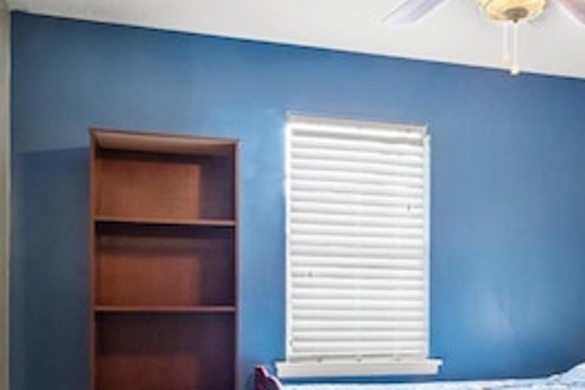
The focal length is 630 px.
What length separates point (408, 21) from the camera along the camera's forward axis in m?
2.61

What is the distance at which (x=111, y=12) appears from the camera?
3408mm

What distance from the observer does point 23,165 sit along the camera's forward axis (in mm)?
3342

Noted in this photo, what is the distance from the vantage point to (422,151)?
3750 millimetres

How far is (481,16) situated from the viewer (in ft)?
10.7

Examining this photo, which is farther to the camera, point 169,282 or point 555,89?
point 555,89

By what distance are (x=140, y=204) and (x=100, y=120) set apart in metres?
0.48

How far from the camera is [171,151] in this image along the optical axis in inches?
133

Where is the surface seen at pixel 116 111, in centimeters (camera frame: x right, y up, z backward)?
(-89, 39, -347)

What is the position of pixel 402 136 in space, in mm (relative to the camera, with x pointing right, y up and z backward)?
(656, 321, -3740)

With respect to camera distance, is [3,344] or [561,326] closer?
[3,344]

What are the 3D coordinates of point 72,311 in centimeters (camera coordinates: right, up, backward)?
(-110, -61, -325)

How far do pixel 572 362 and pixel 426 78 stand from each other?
197 cm

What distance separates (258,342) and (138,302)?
66 cm

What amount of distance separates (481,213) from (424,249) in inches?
17.2

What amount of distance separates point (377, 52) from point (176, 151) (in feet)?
4.23

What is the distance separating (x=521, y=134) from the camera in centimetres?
389

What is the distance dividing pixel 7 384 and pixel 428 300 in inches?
89.6

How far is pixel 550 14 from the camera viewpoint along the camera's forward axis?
10.4ft

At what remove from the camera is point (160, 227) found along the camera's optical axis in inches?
130
